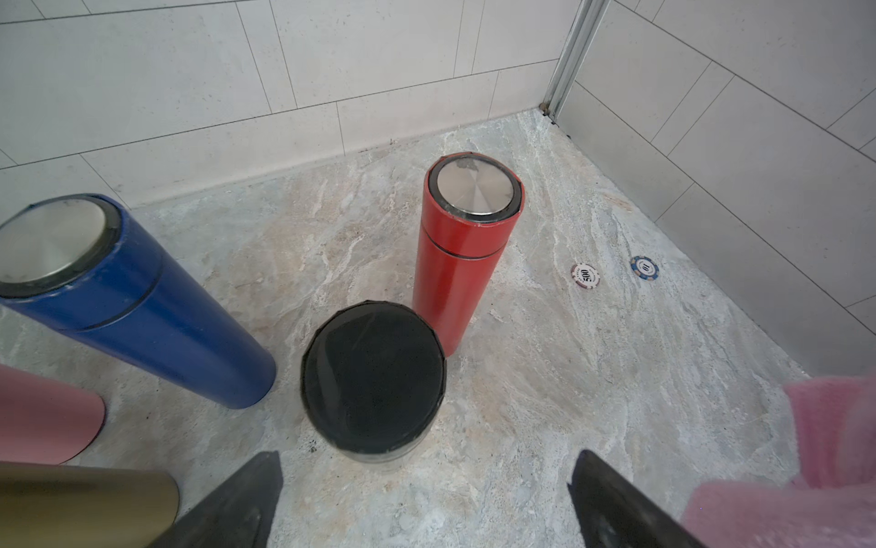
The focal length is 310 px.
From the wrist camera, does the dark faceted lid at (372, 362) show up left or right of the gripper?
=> Left.
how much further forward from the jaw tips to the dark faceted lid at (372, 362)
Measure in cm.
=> 4.1 centimeters.
